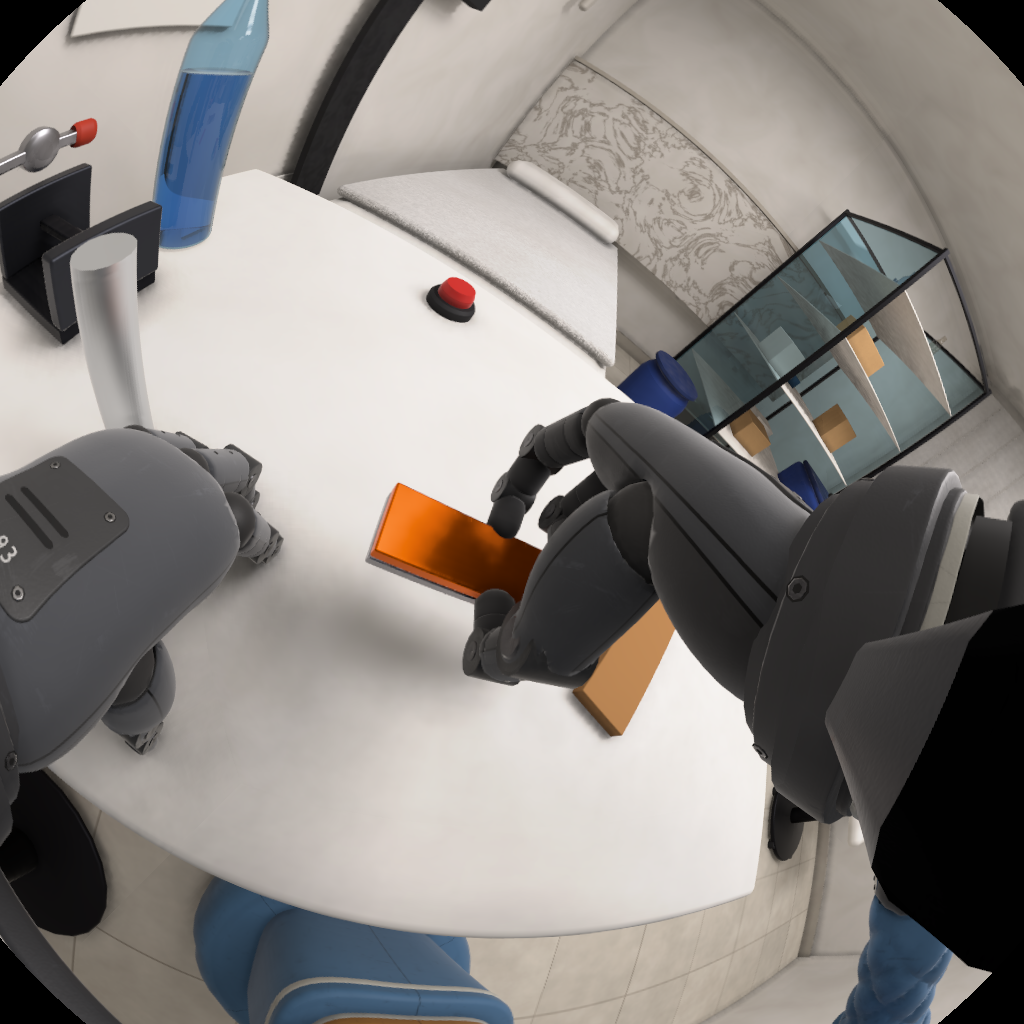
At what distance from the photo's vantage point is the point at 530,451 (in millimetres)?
170

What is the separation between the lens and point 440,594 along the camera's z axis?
239mm

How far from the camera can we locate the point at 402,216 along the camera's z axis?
0.732 m

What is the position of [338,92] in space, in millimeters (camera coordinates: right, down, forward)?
(-366, -885, 451)

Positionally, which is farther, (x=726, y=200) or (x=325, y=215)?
(x=726, y=200)

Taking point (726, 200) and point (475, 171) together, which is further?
point (726, 200)

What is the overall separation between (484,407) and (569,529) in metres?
0.271

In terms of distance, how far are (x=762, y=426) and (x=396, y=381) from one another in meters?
2.248

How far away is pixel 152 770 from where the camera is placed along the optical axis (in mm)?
103

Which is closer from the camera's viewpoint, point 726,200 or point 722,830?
point 722,830

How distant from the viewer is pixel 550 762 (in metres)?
0.221

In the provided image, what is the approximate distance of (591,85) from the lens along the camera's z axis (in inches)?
51.46

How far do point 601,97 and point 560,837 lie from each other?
2.845 m

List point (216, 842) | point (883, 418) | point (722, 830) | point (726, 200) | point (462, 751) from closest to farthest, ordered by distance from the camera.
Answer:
point (216, 842), point (462, 751), point (722, 830), point (883, 418), point (726, 200)

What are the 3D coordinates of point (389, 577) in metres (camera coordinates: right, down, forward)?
(-0.072, 0.038, 0.225)

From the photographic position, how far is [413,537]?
0.490 feet

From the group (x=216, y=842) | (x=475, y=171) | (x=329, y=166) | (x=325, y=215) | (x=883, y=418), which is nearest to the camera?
(x=216, y=842)

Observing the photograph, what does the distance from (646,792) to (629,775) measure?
26mm

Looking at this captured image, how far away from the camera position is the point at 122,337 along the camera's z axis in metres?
0.085

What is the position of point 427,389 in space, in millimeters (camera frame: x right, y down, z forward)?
(-69, -101, 315)

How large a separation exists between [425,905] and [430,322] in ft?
1.499

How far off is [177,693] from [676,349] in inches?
123.65

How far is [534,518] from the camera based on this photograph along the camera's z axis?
12.36 inches
